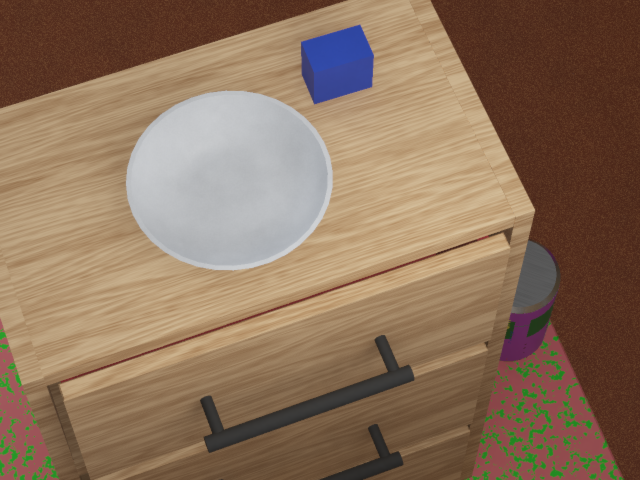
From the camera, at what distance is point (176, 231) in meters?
1.046

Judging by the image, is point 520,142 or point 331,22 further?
point 520,142

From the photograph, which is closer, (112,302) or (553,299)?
(112,302)

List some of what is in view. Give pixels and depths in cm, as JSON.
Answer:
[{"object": "block", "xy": [337, 64], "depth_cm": 106.8}]

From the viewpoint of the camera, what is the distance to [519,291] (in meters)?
1.455

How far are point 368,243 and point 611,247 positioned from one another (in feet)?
4.329

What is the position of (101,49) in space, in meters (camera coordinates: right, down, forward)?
(-0.316, -0.275, 2.467)

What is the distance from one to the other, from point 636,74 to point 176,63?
4.755 feet

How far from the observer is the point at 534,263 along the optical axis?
1.468 metres

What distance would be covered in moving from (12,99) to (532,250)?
1157 mm

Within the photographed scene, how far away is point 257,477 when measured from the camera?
1258 mm

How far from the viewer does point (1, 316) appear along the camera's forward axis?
40.46 inches

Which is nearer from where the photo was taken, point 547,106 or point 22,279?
point 22,279

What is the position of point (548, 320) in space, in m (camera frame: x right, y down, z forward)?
(0.202, 0.071, 1.506)

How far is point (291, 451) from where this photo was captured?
48.73 inches

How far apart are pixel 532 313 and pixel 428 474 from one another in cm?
16.7

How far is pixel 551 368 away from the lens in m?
1.542

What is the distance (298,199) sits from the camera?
3.469ft
